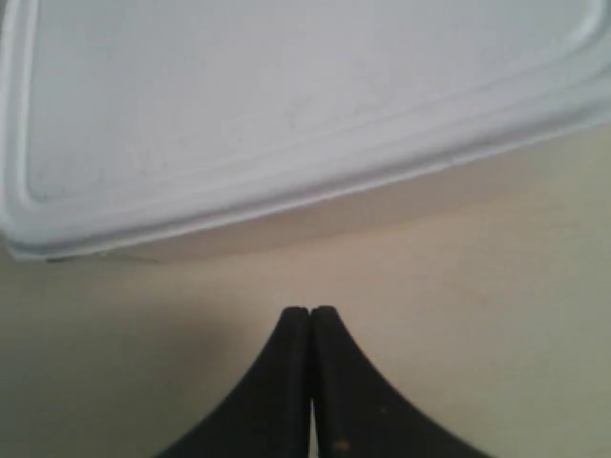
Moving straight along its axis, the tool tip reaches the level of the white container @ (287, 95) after 30 mm.
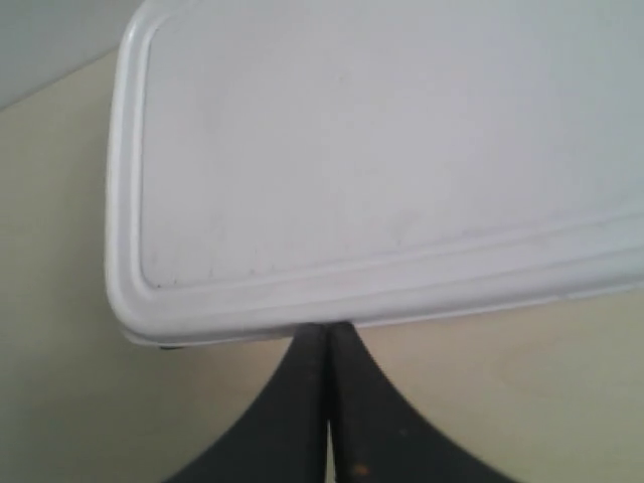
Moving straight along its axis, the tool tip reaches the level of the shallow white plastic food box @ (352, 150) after 40 mm.
